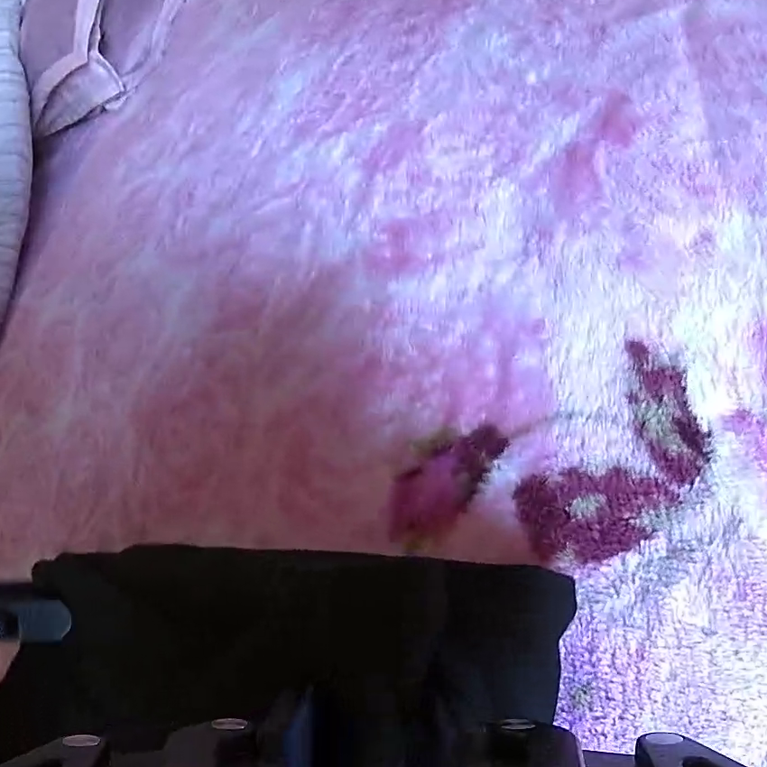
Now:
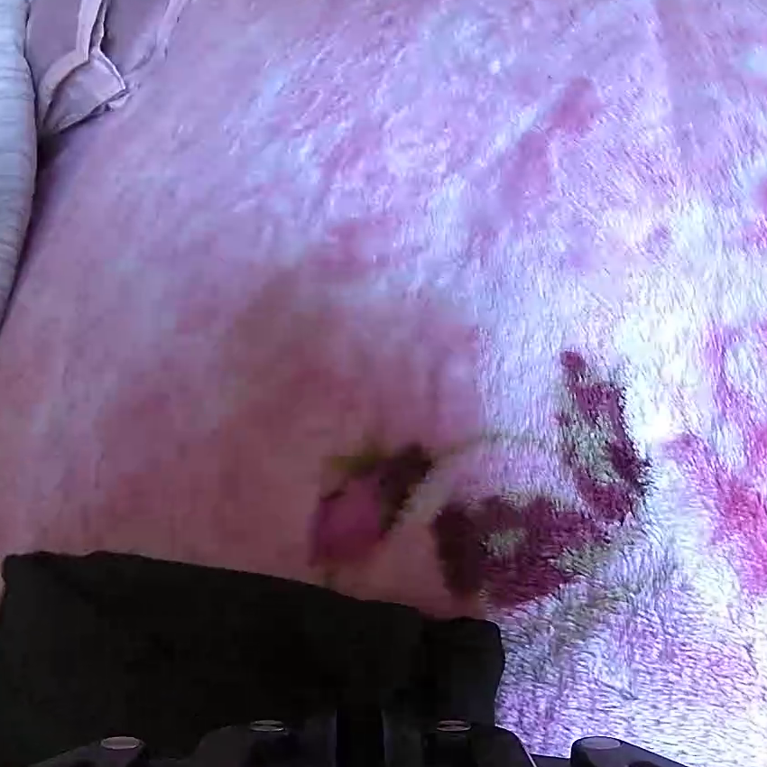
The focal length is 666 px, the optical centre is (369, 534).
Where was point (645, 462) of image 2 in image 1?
[708, 434]
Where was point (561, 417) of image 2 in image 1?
[630, 396]
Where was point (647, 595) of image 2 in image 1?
[718, 545]
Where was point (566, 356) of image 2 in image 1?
[630, 344]
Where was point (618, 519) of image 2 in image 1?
[688, 483]
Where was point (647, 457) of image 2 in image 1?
[709, 430]
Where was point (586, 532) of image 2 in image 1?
[660, 495]
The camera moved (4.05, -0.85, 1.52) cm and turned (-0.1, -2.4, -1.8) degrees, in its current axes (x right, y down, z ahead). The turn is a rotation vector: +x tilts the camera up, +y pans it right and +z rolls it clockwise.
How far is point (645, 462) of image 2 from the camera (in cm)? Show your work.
Match in image 1: (708, 434)
Lens distortion: too large to triangulate
Depth ≈ 16.6 cm
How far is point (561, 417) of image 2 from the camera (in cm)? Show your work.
Match in image 1: (630, 396)
Lens distortion: too large to triangulate
Depth ≈ 18.6 cm
